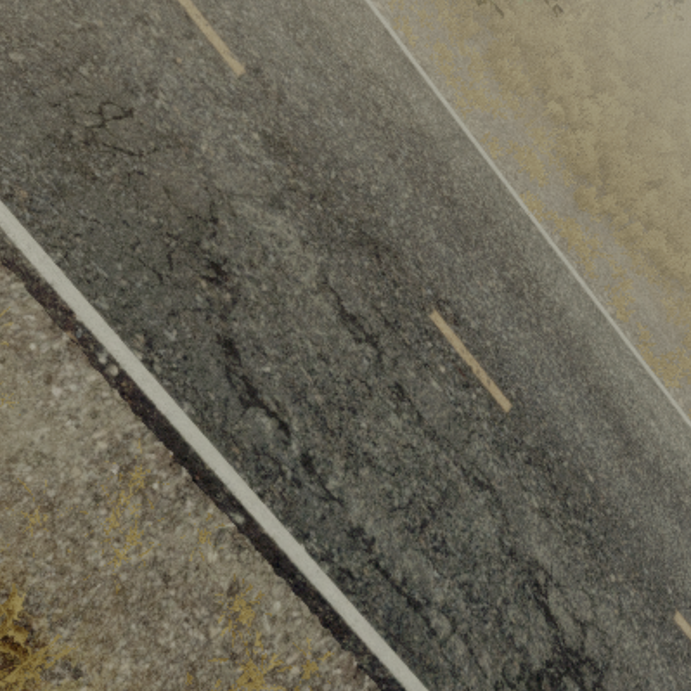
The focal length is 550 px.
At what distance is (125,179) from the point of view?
5.78 m

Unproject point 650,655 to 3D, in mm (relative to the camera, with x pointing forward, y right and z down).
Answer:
(8268, 4188, 4295)

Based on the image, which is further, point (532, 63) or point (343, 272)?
point (532, 63)

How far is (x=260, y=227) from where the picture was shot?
6.57 m

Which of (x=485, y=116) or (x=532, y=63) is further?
(x=532, y=63)

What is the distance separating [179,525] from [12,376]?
6.91 feet

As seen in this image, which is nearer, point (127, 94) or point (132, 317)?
point (132, 317)

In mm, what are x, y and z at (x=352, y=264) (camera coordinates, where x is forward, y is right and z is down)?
(7215, 59, -1072)

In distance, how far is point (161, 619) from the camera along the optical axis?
504 cm

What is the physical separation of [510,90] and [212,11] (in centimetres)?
663

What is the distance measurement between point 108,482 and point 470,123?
28.1 feet

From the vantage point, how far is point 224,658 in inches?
206

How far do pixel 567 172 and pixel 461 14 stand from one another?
3.81 m

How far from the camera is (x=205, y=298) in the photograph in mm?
5937

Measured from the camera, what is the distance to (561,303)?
972 centimetres

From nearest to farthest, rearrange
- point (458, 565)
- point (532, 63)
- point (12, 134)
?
1. point (12, 134)
2. point (458, 565)
3. point (532, 63)

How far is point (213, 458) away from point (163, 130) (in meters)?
3.76

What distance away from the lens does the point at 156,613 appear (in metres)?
5.03

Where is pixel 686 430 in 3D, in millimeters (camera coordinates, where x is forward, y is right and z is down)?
(10826, 6190, 1529)

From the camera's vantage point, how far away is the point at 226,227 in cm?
630

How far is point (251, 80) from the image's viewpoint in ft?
23.4

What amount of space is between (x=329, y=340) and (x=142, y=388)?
2.30m

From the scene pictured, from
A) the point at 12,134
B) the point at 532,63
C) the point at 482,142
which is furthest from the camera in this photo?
the point at 532,63
